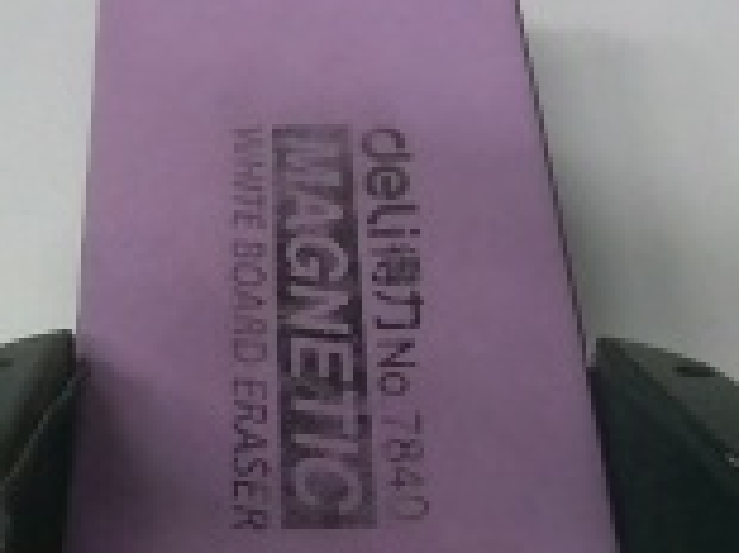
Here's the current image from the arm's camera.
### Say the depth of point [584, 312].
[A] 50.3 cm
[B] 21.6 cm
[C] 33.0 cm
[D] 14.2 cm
D

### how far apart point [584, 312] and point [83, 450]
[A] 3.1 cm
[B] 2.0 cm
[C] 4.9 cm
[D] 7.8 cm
D

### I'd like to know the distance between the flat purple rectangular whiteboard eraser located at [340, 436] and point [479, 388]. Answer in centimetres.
1.2 cm.

